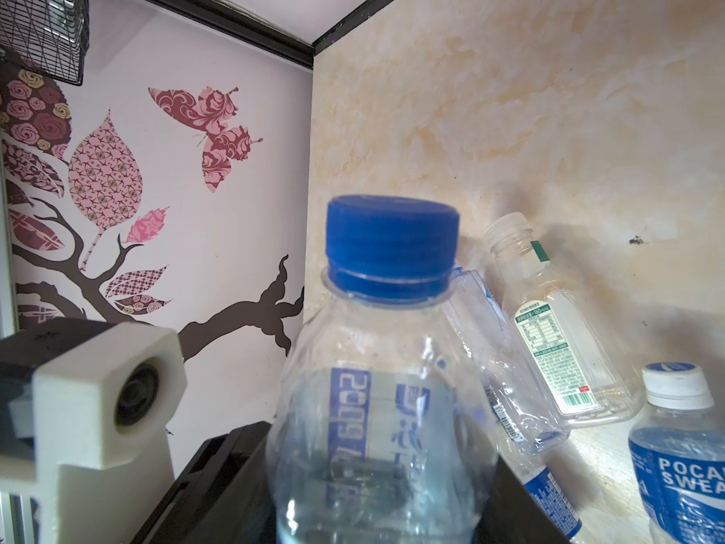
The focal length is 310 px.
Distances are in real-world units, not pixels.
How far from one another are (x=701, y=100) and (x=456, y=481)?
292 mm

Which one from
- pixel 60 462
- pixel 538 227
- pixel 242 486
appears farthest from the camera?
pixel 538 227

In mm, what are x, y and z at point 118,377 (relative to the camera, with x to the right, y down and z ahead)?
(-73, 29, 95)

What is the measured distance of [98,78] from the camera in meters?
0.464

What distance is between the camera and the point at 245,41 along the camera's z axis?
566 millimetres

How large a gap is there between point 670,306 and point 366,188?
0.375 metres

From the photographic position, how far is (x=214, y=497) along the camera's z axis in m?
0.132

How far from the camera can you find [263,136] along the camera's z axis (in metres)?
0.624

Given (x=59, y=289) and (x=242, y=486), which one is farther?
(x=59, y=289)

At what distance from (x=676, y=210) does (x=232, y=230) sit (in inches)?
25.14

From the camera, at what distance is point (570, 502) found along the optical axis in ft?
0.910

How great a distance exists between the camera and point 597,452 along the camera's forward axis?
0.258 metres

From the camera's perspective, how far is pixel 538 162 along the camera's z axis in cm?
27.8

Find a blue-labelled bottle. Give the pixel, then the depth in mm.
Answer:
(699, 475), 169 mm

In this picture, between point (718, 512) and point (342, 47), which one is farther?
point (342, 47)

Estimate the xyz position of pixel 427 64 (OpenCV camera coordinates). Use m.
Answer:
(0.083, -0.248, 0.374)

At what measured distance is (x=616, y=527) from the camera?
25.2 cm

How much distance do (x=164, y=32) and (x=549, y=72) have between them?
58.5cm
